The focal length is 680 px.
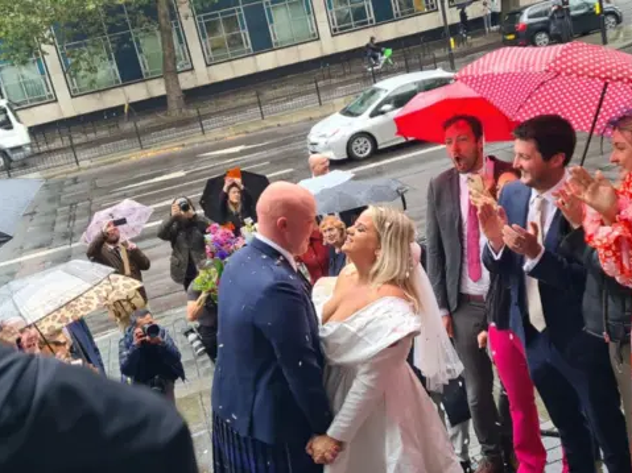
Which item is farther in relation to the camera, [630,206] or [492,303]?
[492,303]

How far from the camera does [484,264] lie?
3650 millimetres

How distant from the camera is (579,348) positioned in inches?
133

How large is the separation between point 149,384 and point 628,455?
2925 millimetres

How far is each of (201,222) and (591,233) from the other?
4779 mm

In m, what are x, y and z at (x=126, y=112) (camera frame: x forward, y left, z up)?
(35.02, 9.68, 6.33)

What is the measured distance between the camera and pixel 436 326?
3809 mm

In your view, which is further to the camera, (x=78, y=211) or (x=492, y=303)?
(x=78, y=211)

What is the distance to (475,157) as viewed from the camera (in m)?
4.12

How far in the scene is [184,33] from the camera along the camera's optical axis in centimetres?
3596

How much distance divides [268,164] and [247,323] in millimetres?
14856

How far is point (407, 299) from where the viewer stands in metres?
3.34

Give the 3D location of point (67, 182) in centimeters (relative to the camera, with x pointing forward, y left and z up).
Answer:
(2193, 790, 173)

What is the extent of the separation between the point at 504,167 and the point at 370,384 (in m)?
1.83

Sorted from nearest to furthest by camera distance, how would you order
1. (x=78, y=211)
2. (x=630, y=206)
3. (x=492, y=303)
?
1. (x=630, y=206)
2. (x=492, y=303)
3. (x=78, y=211)

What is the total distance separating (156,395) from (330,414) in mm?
2183

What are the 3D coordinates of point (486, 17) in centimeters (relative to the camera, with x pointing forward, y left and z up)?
(3707, -929, 1195)

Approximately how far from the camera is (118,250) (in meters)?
7.01

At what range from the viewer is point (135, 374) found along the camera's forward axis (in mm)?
4525

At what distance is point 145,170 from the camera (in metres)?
21.1

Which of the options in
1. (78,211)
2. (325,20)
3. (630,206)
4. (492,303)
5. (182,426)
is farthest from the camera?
(325,20)

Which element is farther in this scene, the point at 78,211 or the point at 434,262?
the point at 78,211

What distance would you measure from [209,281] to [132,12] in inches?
1297
